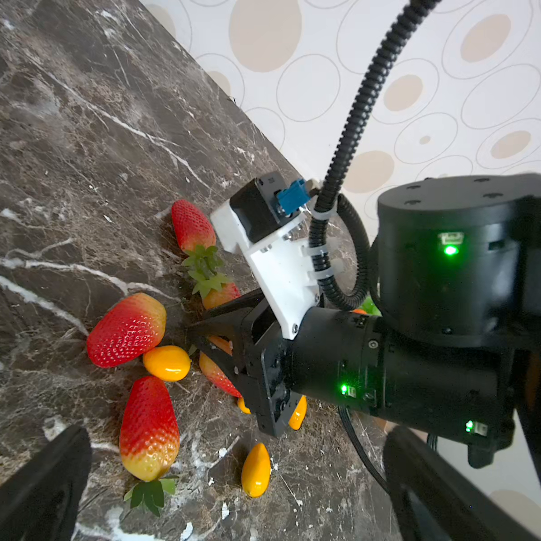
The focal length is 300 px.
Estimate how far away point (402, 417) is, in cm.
16.3
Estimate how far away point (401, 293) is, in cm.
14.1
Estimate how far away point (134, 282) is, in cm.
25.7
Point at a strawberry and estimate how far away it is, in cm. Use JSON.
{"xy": [127, 333], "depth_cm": 21.0}
